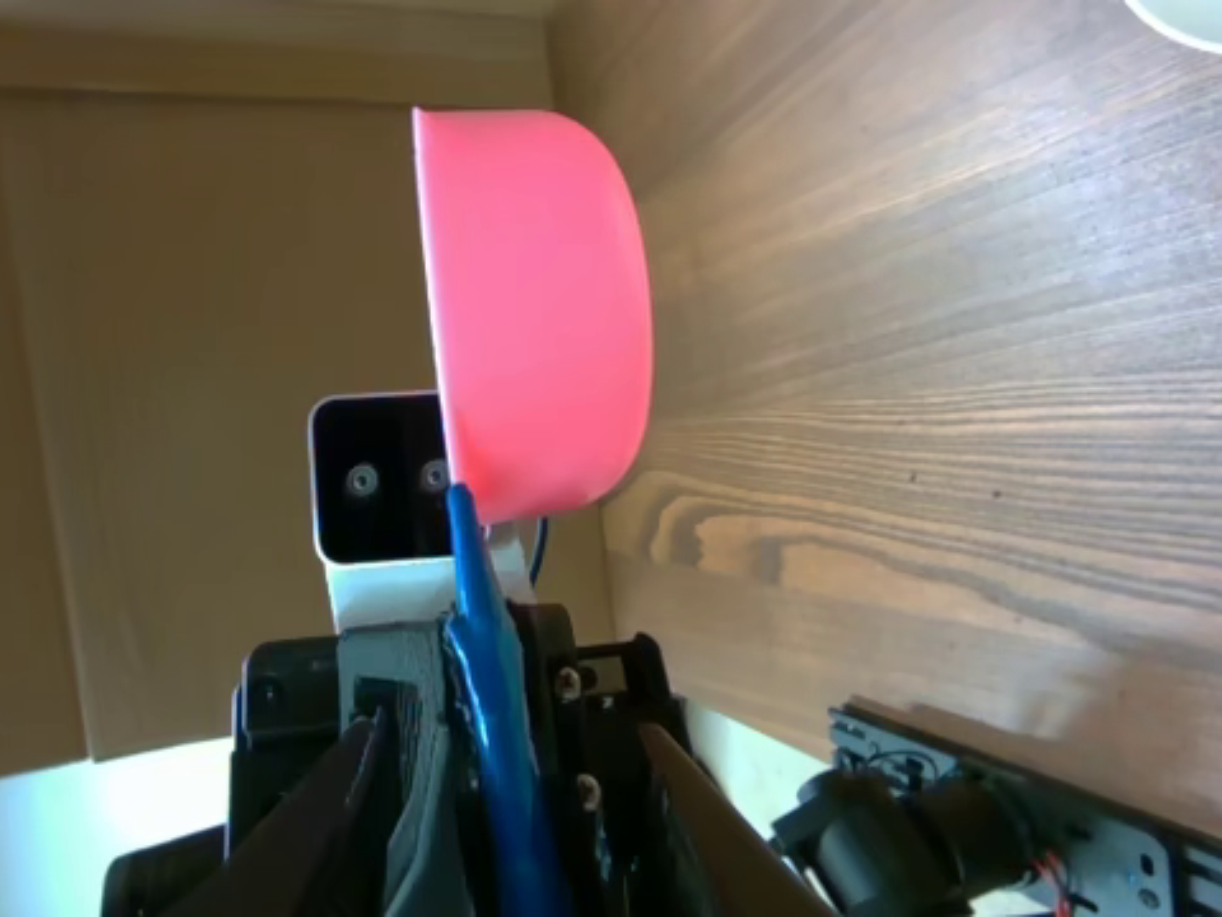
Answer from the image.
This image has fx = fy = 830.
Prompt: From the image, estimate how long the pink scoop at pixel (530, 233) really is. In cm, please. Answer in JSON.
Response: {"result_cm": 7}

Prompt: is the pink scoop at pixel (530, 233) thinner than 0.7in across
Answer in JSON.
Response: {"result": false}

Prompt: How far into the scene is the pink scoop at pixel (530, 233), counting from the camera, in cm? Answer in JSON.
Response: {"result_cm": 13}

